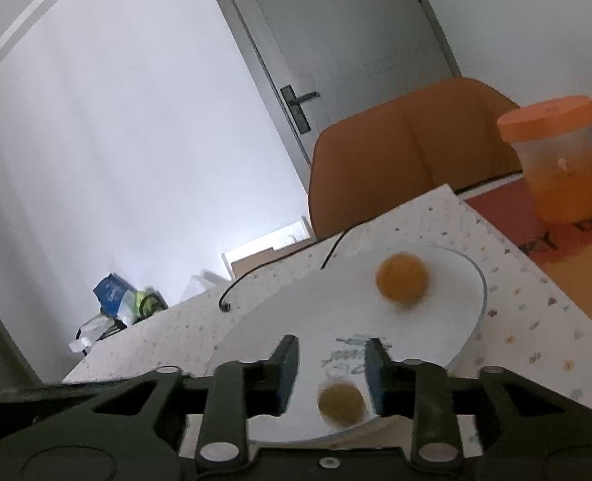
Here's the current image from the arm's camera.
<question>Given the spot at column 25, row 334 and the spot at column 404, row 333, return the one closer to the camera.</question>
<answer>It looks like the spot at column 404, row 333 is nearer.</answer>
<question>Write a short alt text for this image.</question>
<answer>Gripper facing a plate on a table</answer>
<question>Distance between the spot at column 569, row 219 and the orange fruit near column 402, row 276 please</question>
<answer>Straight line: 17.5 cm.</answer>
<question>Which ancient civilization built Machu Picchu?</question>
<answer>Machu Picchu was built by the Inca.</answer>
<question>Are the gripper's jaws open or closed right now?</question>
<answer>The gripper is open, with a gap between its two fingers.</answer>
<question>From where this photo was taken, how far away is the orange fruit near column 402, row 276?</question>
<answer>It's about 26.7 cm away.</answer>
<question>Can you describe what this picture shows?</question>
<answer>A black gripper is facing a white plate with two small round orange-brown items on a speckled table, with an orange-brown chair and a grey door behind it.</answer>
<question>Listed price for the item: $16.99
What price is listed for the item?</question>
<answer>$16.99</answer>
